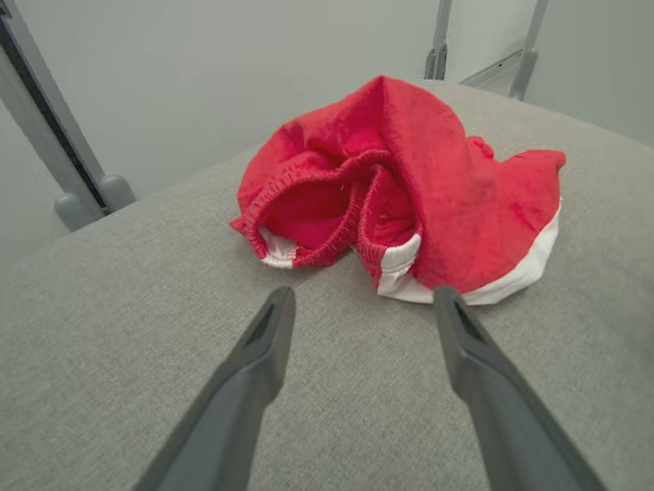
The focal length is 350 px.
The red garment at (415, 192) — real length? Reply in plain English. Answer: Judging from the image, the red garment at (415, 192) is about 224 mm long.
